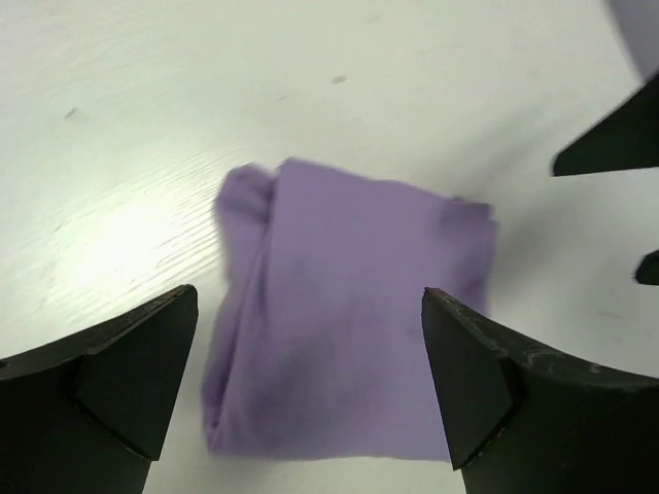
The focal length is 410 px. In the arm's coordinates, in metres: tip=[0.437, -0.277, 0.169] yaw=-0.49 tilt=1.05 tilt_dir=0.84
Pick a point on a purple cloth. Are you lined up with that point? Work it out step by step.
Purple cloth: pixel (319, 375)
Spot straight below the gripper: (239, 297)
Error right in the image ≈ 0.053 m
Error up in the image ≈ -0.053 m
Image right, in the arm's axes = (cos(yaw), sin(yaw)) = (cos(-0.49), sin(-0.49)) = (0.882, -0.471)
Image up, in the arm's axes = (-sin(yaw), cos(yaw)) = (0.471, 0.882)
Move = error right · image right + error up · image up = 0.053 · (0.882, -0.471) + (-0.053) · (0.471, 0.882) = (0.022, -0.072) m
New position = tip + move = (0.437, -0.277) + (0.022, -0.072) = (0.459, -0.349) m
Length of the move = √(0.022² + (-0.072)²) = 0.075 m
Lined up (within 0.02 m)? 0.075 ≥ 0.02, so no
